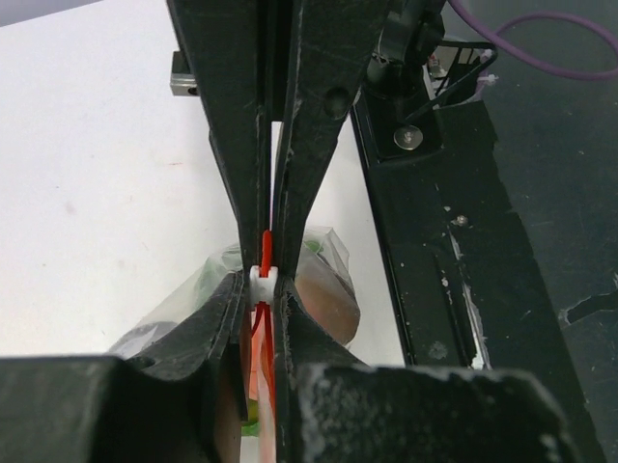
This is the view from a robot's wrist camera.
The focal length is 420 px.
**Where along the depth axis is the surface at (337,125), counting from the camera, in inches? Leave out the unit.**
5.1

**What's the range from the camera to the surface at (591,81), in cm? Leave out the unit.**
47.3

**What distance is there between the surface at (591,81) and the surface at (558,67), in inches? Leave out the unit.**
1.4

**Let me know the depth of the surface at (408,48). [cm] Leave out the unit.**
39.1

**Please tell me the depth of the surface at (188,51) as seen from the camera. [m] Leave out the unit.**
0.110

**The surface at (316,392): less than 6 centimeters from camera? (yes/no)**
yes

